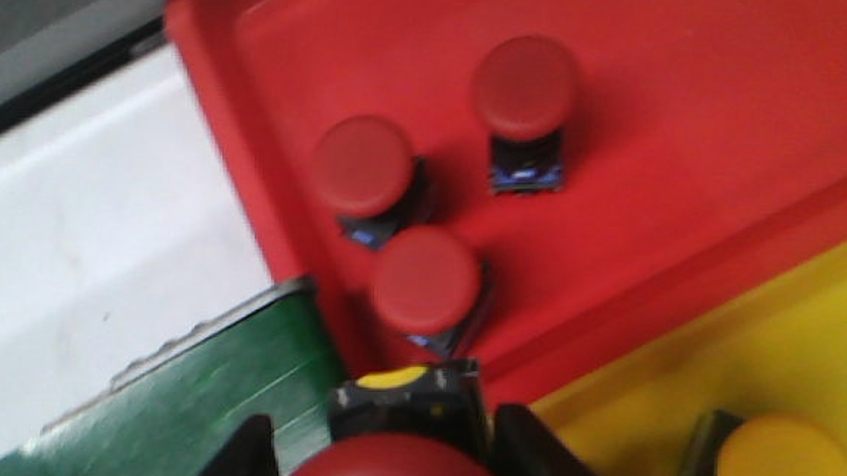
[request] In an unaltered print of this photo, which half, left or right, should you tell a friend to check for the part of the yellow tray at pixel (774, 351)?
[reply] right
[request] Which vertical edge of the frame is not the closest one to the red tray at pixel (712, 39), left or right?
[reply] left
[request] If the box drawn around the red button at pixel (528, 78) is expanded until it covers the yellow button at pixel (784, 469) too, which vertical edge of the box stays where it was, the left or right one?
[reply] left
